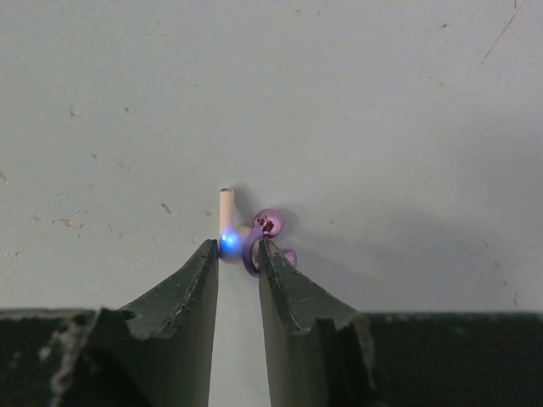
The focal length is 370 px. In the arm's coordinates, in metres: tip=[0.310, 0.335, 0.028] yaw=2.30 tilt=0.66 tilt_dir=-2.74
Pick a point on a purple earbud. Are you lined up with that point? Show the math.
Purple earbud: at (269, 218)
Going straight down, the gripper lands at: (234, 242)
Gap right in the image: about 0.017 m
Gap up in the image: about 0.008 m
Image right, in the arm's axes = (cos(yaw), sin(yaw)) = (cos(2.30), sin(2.30)) = (-0.666, 0.746)
Image up, in the arm's axes = (-sin(yaw), cos(yaw)) = (-0.746, -0.666)
Move = gap right * image right + gap up * image up = 0.017 * (-0.666, 0.746) + 0.008 * (-0.746, -0.666) = (-0.017, 0.007) m
Goal = tip + move = (0.310, 0.335) + (-0.017, 0.007) = (0.293, 0.342) m
Length of the move = sqrt((-0.017)^2 + 0.007^2) = 0.018 m
Lined up (within 0.02 m)? 0.018 < 0.02, so yes
